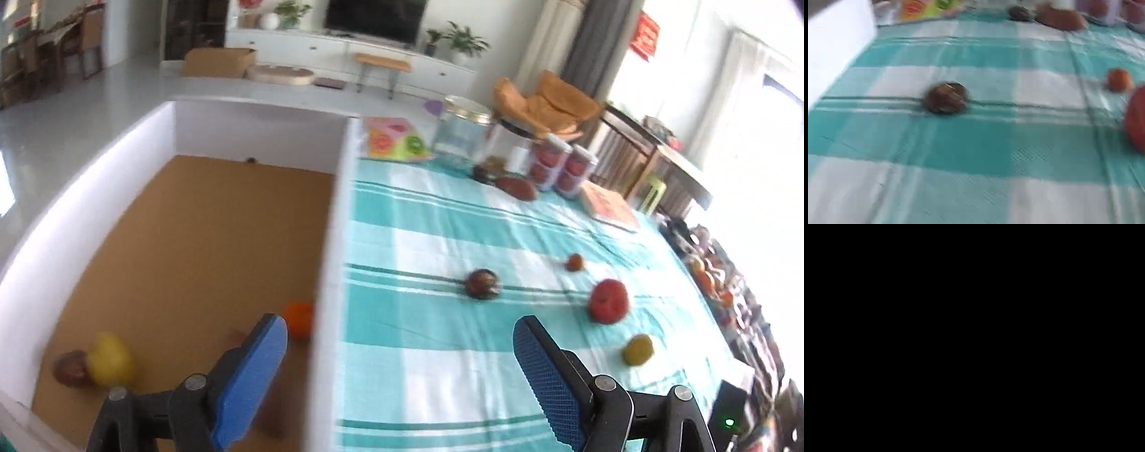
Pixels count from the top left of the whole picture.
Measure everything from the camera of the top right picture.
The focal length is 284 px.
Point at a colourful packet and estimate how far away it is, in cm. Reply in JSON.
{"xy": [927, 6], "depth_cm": 48.0}
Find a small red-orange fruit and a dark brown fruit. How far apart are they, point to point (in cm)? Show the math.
Small red-orange fruit: pixel (1119, 79), depth: about 28.9 cm
Dark brown fruit: pixel (945, 98), depth: about 27.5 cm
Difference in the image plane: about 20.2 cm
Depth difference = 28.9 - 27.5 = 1.4 cm
Distance = sqrt(difference in the image plane^2 + depth difference^2) = sqrt(20.2^2 + 1.4^2) = 20.2 cm
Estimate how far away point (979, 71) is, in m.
0.343
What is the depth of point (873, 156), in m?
0.250
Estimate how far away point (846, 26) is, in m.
0.361
